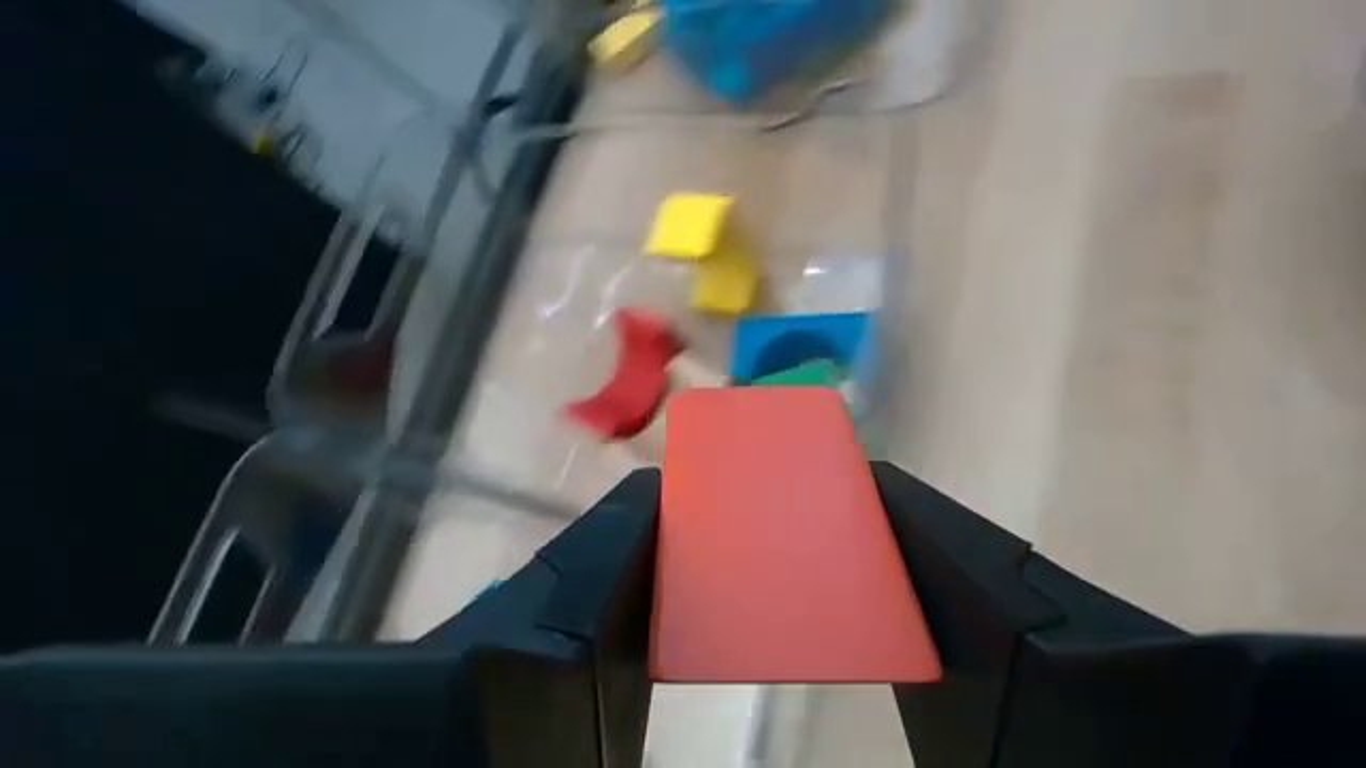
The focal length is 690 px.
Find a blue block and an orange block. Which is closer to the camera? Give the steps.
Blue block: at (780, 340), depth ~ 29.7 cm
Orange block: at (784, 596), depth ~ 8.0 cm
Depths: 8.0 < 29.7
Answer: orange block
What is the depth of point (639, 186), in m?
0.407
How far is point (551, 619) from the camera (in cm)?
6.2
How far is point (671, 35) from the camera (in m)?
0.388
